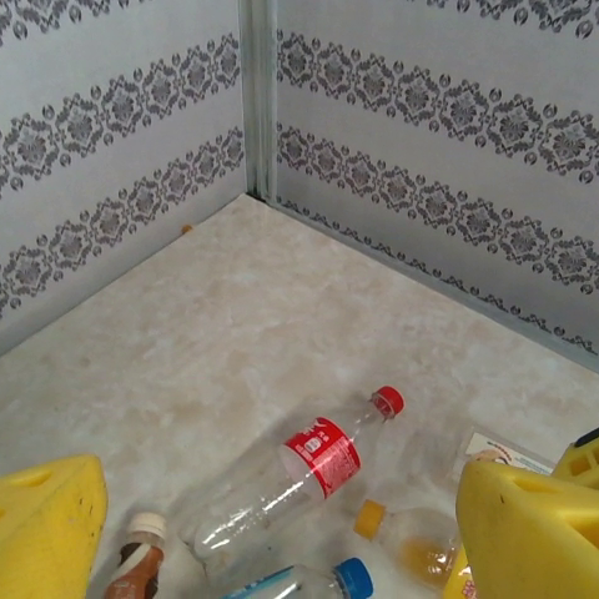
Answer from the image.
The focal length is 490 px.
<question>Does aligning the hand with the brown bottle at (134, 580) involve moving right?
(A) No (B) Yes</question>
<answer>A</answer>
<question>am i left of the orange juice bottle at (417, 537)
(A) No (B) Yes</question>
<answer>B</answer>
<question>If the end effector travels 50 centimetres straight along where it's pointed, does it stop short of the orange juice bottle at (417, 537)?
(A) Yes (B) No</question>
<answer>B</answer>
<question>In the gripper's frame of reference, is the orange juice bottle at (417, 537) up or down from the jaws' axis, and how much?
(A) down by 29.2 centimetres (B) up by 29.2 centimetres</question>
<answer>A</answer>
